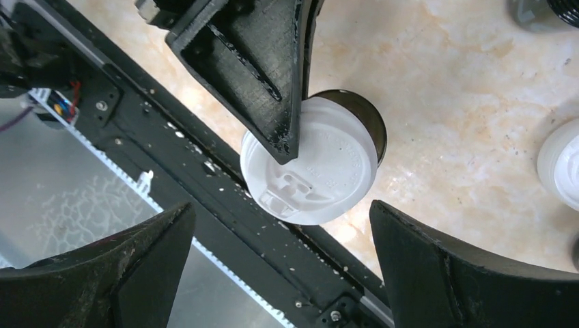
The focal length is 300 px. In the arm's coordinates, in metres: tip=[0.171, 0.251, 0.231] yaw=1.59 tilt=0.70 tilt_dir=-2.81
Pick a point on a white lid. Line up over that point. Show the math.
White lid: pixel (306, 191)
Spot straight below the gripper: (298, 186)
Error right in the image ≈ 0.005 m
Error up in the image ≈ -0.004 m
Image right, in the arm's axes = (cos(yaw), sin(yaw)) = (cos(1.59), sin(1.59)) = (-0.019, 1.000)
Image up, in the arm's axes = (-sin(yaw), cos(yaw)) = (-1.000, -0.019)
Move = error right · image right + error up · image up = 0.005 · (-0.019, 1.000) + (-0.004) · (-1.000, -0.019) = (0.004, 0.005) m
Target = tip + move = (0.171, 0.251) + (0.004, 0.005) = (0.175, 0.256) m
Distance to move = √(0.004² + 0.005²) = 0.006 m
Lined up before the move (within 0.02 m)? 0.006 < 0.02, so yes
